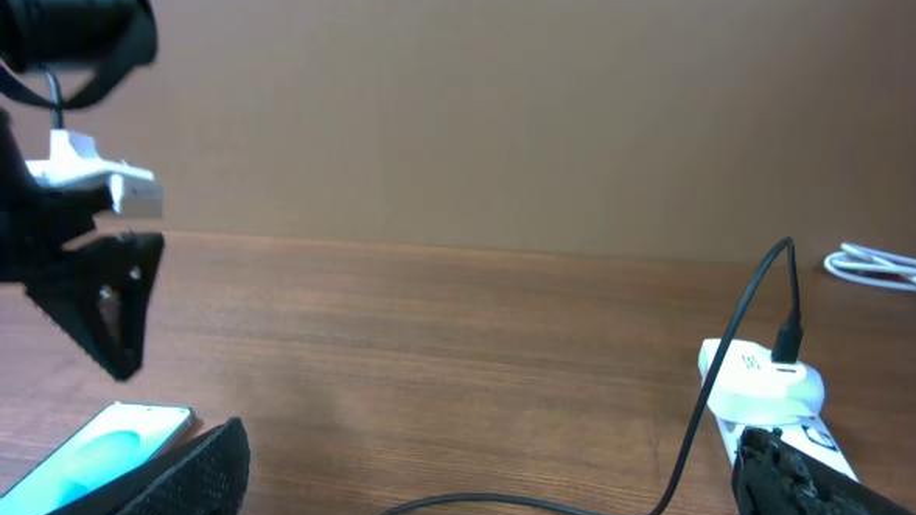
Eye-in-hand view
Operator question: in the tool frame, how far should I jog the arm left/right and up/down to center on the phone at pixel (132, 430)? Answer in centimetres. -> left by 24.8 cm, down by 17.3 cm
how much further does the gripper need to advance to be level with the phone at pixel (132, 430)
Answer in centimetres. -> 19.1 cm
